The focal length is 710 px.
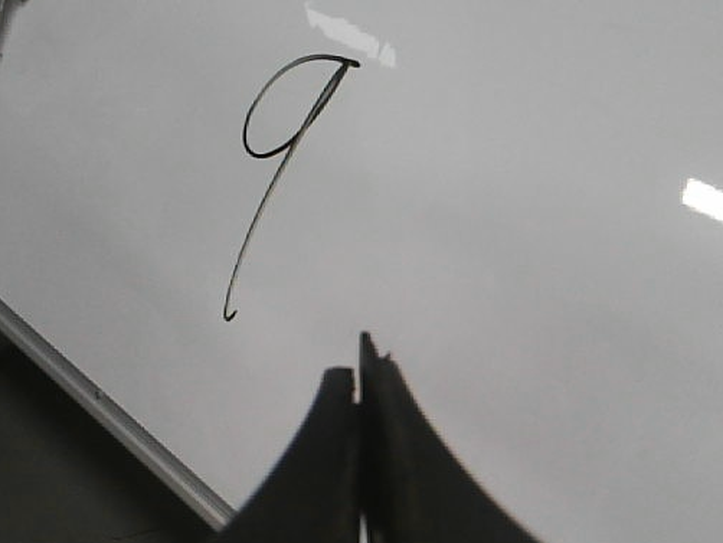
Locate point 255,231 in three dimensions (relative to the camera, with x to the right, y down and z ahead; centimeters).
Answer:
(-6.3, -2.4, 42.2)

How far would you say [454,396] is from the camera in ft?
1.205

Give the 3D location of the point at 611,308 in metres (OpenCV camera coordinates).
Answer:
(0.114, 0.017, 0.330)

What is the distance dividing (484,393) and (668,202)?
0.126 m

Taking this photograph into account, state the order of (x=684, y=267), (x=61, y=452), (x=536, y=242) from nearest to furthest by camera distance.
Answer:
(x=684, y=267) → (x=536, y=242) → (x=61, y=452)

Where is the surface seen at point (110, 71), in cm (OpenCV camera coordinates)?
(-16.8, -13.4, 46.8)

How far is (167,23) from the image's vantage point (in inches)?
17.54

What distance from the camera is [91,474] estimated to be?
115.3 cm

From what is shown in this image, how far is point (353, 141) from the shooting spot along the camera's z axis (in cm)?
39.0

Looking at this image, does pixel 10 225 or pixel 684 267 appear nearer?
pixel 684 267

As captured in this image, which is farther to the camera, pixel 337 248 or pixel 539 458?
pixel 337 248

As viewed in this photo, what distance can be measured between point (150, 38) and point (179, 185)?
0.099 metres

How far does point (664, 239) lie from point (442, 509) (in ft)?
0.909

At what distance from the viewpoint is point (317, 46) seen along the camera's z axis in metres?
0.399

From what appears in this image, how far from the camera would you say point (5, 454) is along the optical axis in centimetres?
115.5

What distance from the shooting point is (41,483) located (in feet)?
3.707

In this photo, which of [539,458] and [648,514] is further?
[539,458]

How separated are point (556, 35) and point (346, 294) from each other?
17.2 cm

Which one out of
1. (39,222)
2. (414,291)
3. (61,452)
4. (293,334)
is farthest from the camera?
(61,452)

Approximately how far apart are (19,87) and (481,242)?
36.1 cm

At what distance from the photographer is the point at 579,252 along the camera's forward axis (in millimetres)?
335

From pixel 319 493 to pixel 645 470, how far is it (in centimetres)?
28.8

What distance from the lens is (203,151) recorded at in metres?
0.437
